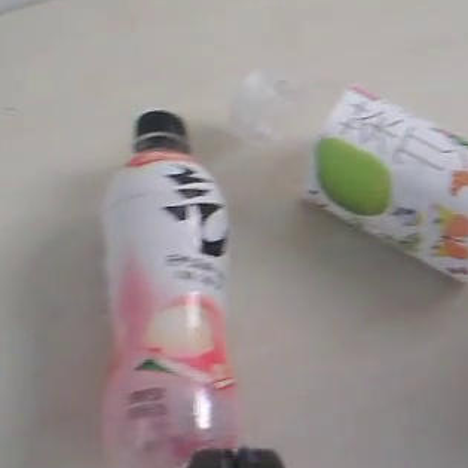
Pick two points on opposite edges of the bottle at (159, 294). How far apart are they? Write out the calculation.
Physical size ≈ 5.6 cm
Edge pixels: (109, 295), (224, 294)
Size in pixels = √((224 − 109)² + (295 − 294)²) = 115 px
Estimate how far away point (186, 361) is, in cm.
33.0
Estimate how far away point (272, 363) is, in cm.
40.1
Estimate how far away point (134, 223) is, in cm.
36.0
